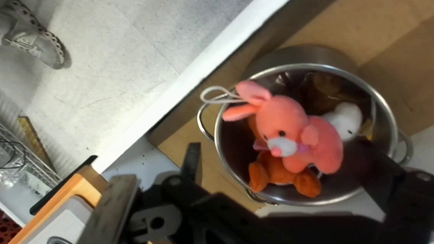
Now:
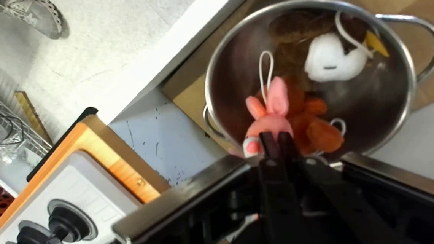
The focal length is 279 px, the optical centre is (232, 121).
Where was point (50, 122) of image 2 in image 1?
[51, 145]
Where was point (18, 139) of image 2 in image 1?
[20, 163]
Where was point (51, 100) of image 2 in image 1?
[52, 125]
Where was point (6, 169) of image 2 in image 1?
[7, 193]
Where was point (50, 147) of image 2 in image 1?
[50, 170]
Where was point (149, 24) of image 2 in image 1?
[146, 56]
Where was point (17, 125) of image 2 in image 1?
[20, 150]
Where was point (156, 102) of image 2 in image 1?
[142, 148]
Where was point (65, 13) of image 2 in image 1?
[68, 45]
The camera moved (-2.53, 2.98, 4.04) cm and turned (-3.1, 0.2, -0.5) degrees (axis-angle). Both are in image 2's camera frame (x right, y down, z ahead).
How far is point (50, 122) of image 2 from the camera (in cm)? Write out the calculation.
In image 1: (51, 145)
Lens distortion: small
Corrected for the turn = (51, 145) rotated by (3.1, -0.2, 0.5) degrees = (50, 128)
Disparity in y = 128 - 122 = 6 px, too small to triangulate
Depth by eye: about 116.6 cm
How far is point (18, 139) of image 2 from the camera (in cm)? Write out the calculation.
In image 1: (20, 163)
Lens distortion: small
Corrected for the turn = (20, 163) rotated by (3.1, -0.2, 0.5) degrees = (20, 146)
Disparity in y = 146 - 139 = 7 px, too small to triangulate
Depth by eye: about 104.8 cm
